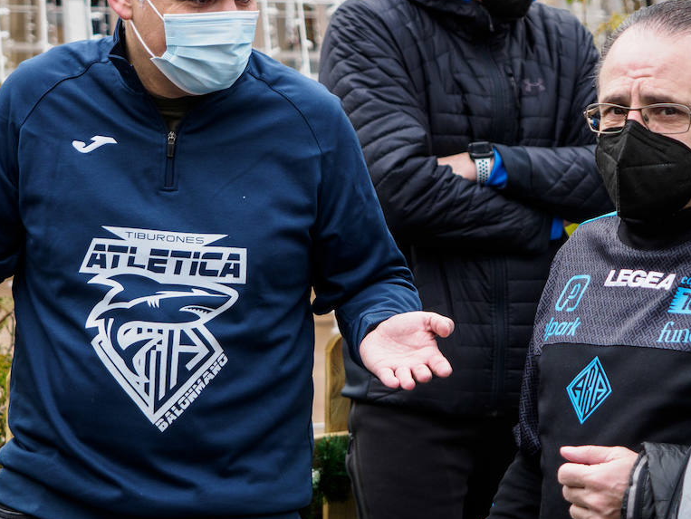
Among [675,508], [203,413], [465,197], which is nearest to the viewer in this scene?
[675,508]

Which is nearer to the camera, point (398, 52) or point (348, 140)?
point (348, 140)

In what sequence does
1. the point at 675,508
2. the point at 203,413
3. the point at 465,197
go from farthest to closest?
the point at 465,197 → the point at 203,413 → the point at 675,508

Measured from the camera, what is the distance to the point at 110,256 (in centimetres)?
239

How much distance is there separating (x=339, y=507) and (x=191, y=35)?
5.05 ft

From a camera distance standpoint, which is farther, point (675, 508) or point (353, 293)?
point (353, 293)

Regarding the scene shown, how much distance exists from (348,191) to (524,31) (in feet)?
3.54

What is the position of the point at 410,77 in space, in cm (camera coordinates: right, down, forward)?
(16, -44, 326)

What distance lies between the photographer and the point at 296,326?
251 centimetres

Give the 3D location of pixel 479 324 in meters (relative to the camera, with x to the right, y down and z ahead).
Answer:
(0.31, 0.15, 3.13)

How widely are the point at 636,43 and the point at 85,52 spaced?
1.04m

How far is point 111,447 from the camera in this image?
237cm

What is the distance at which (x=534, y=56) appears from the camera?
3.39 m

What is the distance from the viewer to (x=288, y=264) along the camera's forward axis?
2.47m

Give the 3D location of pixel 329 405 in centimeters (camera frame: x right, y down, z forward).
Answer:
(-4, 40, 368)

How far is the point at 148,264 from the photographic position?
2390 millimetres

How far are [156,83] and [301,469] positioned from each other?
775mm

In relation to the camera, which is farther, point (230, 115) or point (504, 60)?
point (504, 60)

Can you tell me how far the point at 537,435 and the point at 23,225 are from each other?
1.03 meters

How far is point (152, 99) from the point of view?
8.25ft

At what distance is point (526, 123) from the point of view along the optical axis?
332 cm

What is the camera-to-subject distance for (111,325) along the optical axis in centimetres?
238

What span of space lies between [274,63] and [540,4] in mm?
1215
